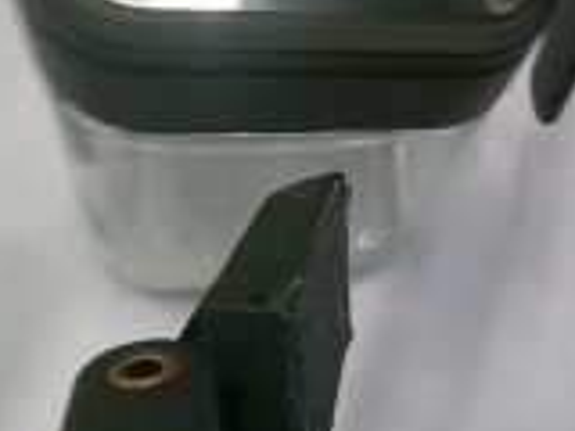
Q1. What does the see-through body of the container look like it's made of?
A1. Clear glass or plastic

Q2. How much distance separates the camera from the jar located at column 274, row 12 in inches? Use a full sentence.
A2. The z-distance from the camera to the jar located at column 274, row 12 is 3.9 inches.

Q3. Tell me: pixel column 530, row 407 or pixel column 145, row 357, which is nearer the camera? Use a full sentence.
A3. Between pixel column 530, row 407 and pixel column 145, row 357, the lens is nearest to pixel column 145, row 357.

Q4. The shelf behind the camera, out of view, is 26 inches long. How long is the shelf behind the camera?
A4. 26 inches

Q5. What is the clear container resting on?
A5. A whitish surface

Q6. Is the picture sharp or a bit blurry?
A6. It is a bit blurry and low in detail.

